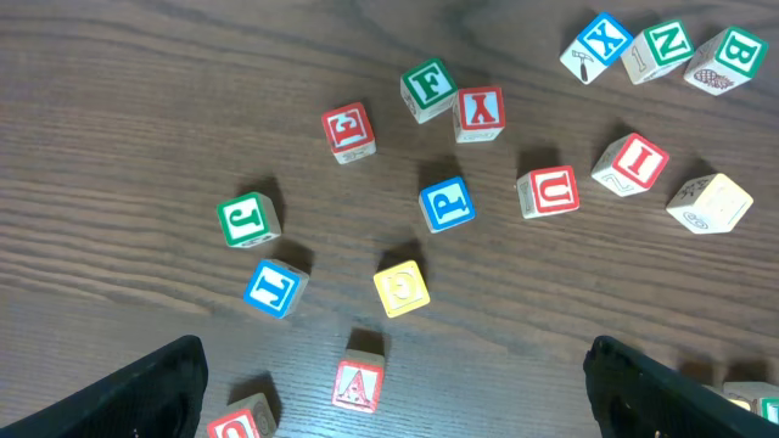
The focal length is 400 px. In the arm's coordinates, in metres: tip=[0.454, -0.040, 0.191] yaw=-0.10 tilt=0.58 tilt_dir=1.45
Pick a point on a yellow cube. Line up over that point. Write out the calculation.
Yellow cube: at (398, 280)
Going straight down, the gripper lands at: (386, 301)
Gap right in the picture ≈ 0.008 m
Gap up in the picture ≈ 0.014 m
Picture right, in the arm's axes = (cos(yaw), sin(yaw)) = (cos(-0.10), sin(-0.10)) = (0.995, -0.100)
Picture up, in the arm's axes = (-sin(yaw), cos(yaw)) = (0.100, 0.995)
Move = gap right × picture right + gap up × picture up = 0.008 × (0.995, -0.100) + 0.014 × (0.100, 0.995) = (0.009, 0.013) m
Goal = tip + move = (0.454, -0.040) + (0.009, 0.013) = (0.463, -0.027) m
Length of the move = √(0.009² + 0.013²) = 0.016 m
Lined up already (within 0.02 m)? 0.016 < 0.02, so yes
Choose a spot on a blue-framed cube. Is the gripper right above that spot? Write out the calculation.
Blue-framed cube: at (444, 198)
Going straight down, the gripper lands at: (386, 301)
Gap right in the picture ≈ 0.038 m
Gap up in the picture ≈ 0.068 m
Picture right, in the arm's axes = (cos(yaw), sin(yaw)) = (cos(-0.10), sin(-0.10)) = (0.995, -0.100)
Picture up, in the arm's axes = (-sin(yaw), cos(yaw)) = (0.100, 0.995)
Move = gap right × picture right + gap up × picture up = 0.038 × (0.995, -0.100) + 0.068 × (0.100, 0.995) = (0.045, 0.064) m
Goal = tip + move = (0.454, -0.040) + (0.045, 0.064) = (0.499, 0.024) m
Length of the move = √(0.045² + 0.064²) = 0.078 m
Lined up (within 0.02 m)? 0.078 ≥ 0.02, so no
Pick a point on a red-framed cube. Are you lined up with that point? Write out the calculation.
Red-framed cube: at (345, 121)
Going straight down, the gripper lands at: (386, 301)
Gap right in the picture ≈ -0.029 m
Gap up in the picture ≈ 0.122 m
Picture right, in the arm's axes = (cos(yaw), sin(yaw)) = (cos(-0.10), sin(-0.10)) = (0.995, -0.100)
Picture up, in the arm's axes = (-sin(yaw), cos(yaw)) = (0.100, 0.995)
Move = gap right × picture right + gap up × picture up = -0.029 × (0.995, -0.100) + 0.122 × (0.100, 0.995) = (-0.017, 0.124) m
Goal = tip + move = (0.454, -0.040) + (-0.017, 0.124) = (0.437, 0.084) m
Length of the move = √((-0.017)² + 0.124²) = 0.125 m
Lined up (within 0.02 m)? 0.125 ≥ 0.02, so no
